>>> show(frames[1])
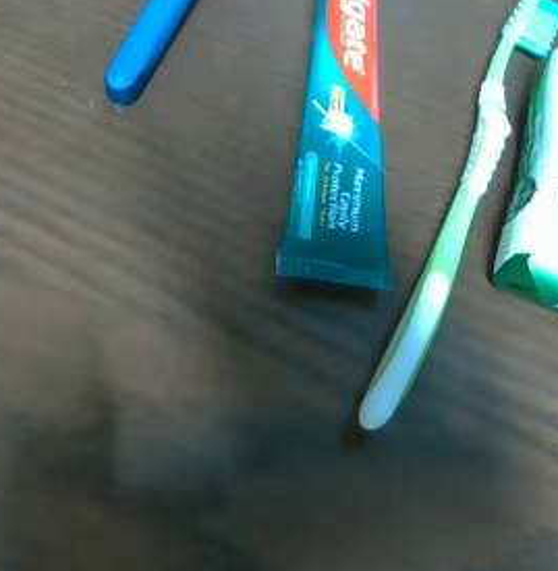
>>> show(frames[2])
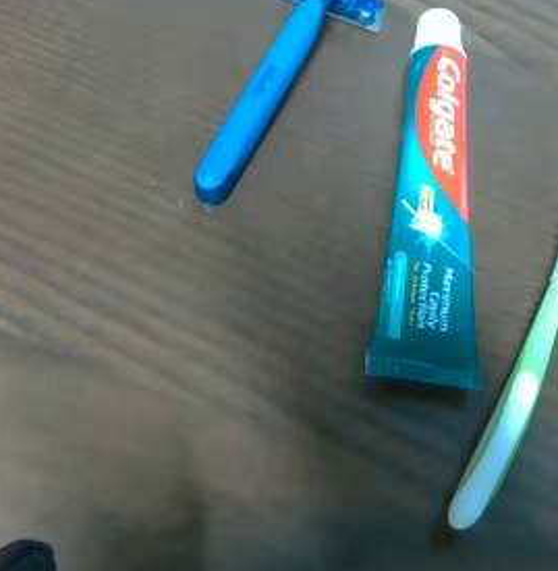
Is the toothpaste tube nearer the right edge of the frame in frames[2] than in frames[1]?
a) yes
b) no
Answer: a
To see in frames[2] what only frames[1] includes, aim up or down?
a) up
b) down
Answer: b
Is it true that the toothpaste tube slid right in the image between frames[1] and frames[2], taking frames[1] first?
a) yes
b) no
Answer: a
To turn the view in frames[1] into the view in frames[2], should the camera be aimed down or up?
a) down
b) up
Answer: b
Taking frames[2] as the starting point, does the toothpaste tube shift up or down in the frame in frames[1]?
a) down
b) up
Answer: b
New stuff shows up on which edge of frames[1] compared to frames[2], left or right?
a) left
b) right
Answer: b
